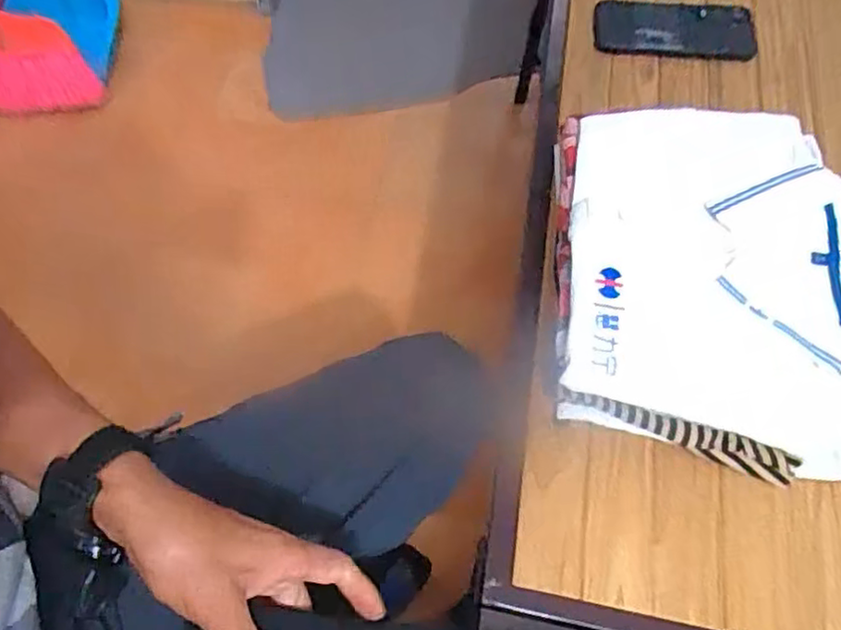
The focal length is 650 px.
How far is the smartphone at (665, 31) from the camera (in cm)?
71.7
